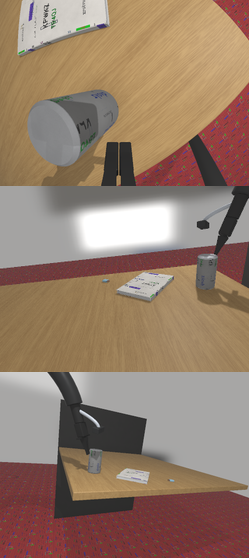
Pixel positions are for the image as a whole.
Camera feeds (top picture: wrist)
Prompt: Quick check: how far is the can at [70, 124] from the book at [61, 13]? A rough figure will do. Don't use digits.
Response: twenty-one centimetres

Prompt: Is the can at [70, 124] less than 20 centimetres out from the lens?
Response: yep

Prompt: How far into the scene is the book at [61, 13], counting from the camera? A rough figure will do. Don't use digits.
Response: twenty-one centimetres

